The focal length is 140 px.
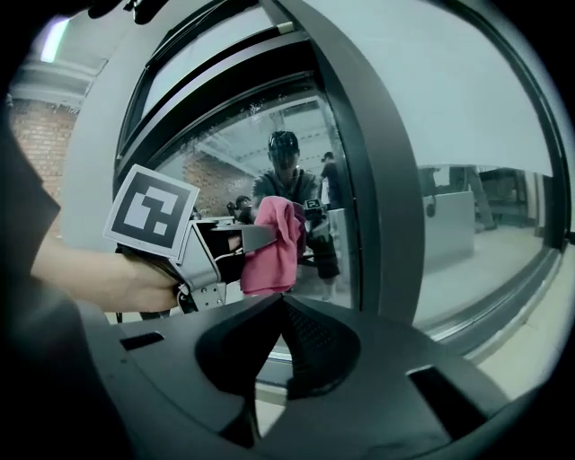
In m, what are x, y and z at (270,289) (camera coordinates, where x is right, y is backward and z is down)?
(-0.018, -0.173, 0.082)

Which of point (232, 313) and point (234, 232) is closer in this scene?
point (232, 313)

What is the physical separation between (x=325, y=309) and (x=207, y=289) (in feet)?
0.333

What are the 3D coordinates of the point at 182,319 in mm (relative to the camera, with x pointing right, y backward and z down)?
(-55, -54, 49)

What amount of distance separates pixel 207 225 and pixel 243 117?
356 millimetres

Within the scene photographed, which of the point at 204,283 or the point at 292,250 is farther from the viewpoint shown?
the point at 292,250

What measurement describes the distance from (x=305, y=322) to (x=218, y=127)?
1.600ft

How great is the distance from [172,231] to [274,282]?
13.2 centimetres

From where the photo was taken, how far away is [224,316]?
0.212 ft

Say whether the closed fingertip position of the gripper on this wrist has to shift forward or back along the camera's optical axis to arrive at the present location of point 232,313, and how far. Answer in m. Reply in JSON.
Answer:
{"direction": "back", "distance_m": 0.037}

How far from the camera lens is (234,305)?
80 millimetres

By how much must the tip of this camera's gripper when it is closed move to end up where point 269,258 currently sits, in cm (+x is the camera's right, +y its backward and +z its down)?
(-1.2, -7.0, -1.4)

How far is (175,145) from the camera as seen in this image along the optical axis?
1.185ft

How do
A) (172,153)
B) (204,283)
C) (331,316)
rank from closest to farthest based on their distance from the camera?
(331,316), (204,283), (172,153)

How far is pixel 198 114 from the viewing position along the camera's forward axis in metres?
0.274

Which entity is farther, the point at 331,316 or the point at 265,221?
the point at 265,221

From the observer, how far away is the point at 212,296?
0.112 metres

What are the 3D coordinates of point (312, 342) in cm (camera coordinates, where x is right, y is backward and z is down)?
(1.7, -6.8, 7.0)

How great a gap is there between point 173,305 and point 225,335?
0.333ft

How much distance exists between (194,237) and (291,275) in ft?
0.412

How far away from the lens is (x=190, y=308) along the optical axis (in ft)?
0.339

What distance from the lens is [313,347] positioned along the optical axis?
0.219 feet

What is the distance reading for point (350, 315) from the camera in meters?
0.066

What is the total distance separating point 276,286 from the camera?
0.566 feet

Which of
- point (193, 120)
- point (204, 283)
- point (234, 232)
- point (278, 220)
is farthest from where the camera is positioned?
point (193, 120)

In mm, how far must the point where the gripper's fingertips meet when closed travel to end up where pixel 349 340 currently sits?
69

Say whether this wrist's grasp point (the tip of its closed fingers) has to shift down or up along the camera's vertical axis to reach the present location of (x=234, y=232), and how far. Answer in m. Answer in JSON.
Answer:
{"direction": "up", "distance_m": 0.049}
